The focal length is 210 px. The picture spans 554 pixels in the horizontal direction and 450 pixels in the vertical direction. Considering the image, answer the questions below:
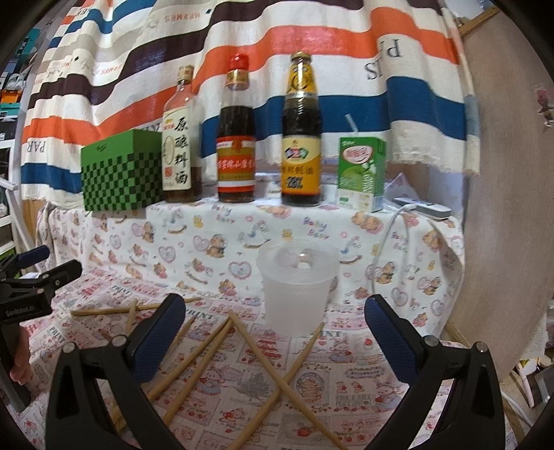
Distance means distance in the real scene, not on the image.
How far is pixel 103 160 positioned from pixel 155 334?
14.10 inches

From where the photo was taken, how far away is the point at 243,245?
0.998ft

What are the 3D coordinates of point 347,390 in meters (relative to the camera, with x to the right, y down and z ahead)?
(0.071, 0.154, 0.156)

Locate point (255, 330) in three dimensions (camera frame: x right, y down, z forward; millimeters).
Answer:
(-26, 124, 253)

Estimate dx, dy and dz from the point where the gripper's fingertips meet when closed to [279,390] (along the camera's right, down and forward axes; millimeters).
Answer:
(3, 113, 33)

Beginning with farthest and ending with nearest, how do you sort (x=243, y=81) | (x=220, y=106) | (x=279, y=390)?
(x=220, y=106)
(x=243, y=81)
(x=279, y=390)

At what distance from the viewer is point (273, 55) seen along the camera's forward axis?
0.829 feet

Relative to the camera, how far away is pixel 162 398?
133 millimetres

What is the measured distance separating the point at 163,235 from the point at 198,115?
21.0 centimetres

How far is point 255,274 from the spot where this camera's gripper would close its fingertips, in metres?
0.190

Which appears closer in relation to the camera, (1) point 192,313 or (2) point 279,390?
(2) point 279,390

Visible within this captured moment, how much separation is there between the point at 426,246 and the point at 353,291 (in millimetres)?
135

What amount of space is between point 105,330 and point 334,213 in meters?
0.363

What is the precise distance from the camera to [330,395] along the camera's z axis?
0.505 feet

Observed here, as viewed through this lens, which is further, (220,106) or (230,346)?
(220,106)

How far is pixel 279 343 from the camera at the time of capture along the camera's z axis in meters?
0.230

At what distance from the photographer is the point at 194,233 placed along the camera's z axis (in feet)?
1.003

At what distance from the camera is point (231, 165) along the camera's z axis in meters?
0.297

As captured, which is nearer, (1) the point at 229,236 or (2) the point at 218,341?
(2) the point at 218,341

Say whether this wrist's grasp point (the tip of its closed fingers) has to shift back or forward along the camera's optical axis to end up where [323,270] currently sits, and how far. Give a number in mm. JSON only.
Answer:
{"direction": "forward", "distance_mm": 88}

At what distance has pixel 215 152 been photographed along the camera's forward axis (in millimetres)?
330

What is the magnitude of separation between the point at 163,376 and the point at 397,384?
241mm

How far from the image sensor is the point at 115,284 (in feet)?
1.048

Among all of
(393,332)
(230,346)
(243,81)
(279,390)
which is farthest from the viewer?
(243,81)

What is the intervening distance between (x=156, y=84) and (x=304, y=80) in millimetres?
308

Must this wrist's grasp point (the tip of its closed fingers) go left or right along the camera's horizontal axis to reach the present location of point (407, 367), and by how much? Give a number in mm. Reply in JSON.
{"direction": "right", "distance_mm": 49}

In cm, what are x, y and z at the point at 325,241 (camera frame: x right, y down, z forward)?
(6.7, 1.0, 28.2)
